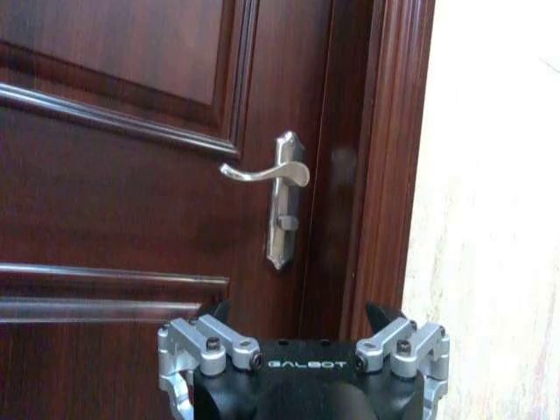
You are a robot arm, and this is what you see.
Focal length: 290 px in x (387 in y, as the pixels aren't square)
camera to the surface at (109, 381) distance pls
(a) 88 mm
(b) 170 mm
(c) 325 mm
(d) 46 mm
c

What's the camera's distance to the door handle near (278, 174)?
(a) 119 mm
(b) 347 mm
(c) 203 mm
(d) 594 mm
b

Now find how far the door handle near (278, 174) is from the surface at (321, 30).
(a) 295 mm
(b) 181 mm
b

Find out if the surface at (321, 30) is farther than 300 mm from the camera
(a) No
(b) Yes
b

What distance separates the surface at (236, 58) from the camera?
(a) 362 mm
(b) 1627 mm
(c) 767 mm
a

